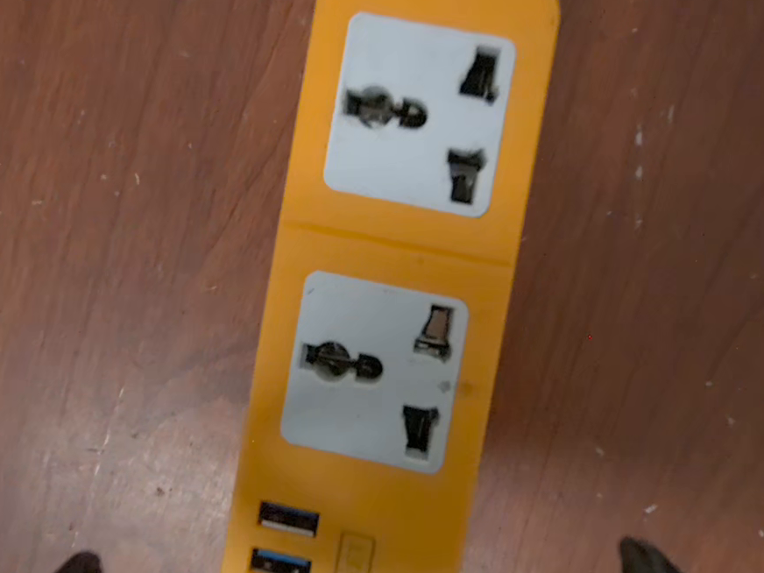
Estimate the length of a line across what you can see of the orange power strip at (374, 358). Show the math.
Actual size: about 4.8 cm
Edge pixels: (259, 339), (495, 379)
Apparent size = sqrt((495 - 259)^2 + (379 - 339)^2) = 239 px
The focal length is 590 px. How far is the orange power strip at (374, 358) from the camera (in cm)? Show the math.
Depth = focal length * actual size / apparent size = 590 * 4.8 / 239 = 11.8 cm
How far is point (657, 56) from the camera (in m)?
0.14
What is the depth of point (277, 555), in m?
0.12
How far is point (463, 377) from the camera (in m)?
0.12
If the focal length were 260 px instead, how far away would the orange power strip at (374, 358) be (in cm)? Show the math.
Depth = focal length * actual size / apparent size = 260 * 4.8 / 239 = 5.2 cm
